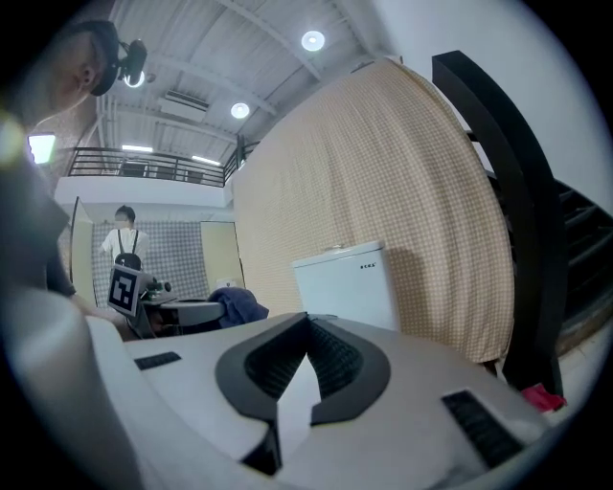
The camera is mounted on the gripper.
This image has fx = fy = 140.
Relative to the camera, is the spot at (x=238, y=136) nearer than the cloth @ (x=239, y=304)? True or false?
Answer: False
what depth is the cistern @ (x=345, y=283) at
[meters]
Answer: 0.436 meters
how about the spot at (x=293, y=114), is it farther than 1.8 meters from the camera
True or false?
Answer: False
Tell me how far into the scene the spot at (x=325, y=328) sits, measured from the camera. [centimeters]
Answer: 7.5 centimeters
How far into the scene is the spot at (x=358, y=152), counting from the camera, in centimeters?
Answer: 59.6 centimeters
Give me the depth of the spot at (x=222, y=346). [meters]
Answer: 0.053 meters
